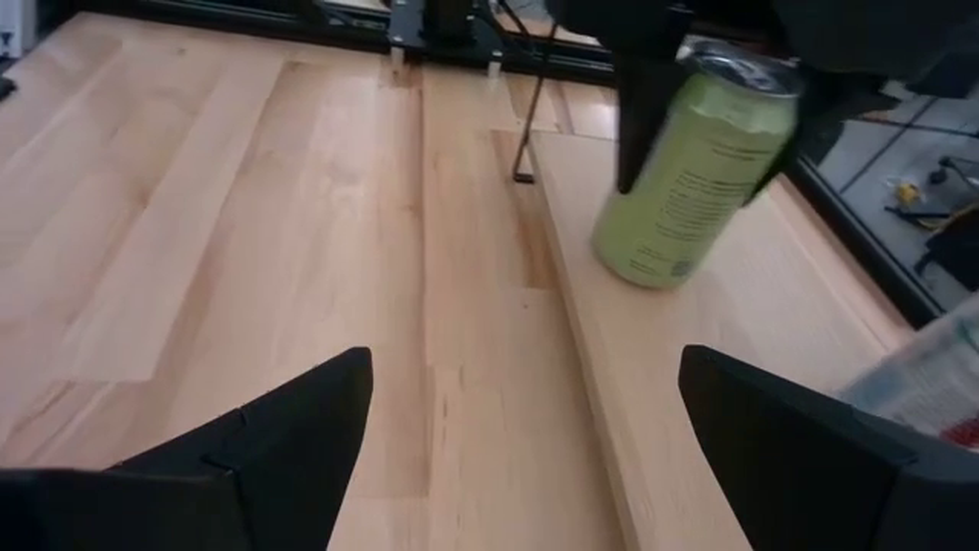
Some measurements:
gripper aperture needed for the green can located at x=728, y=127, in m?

0.053 m

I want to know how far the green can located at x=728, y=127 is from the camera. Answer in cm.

21.6 cm

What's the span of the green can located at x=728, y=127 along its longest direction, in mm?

128 mm

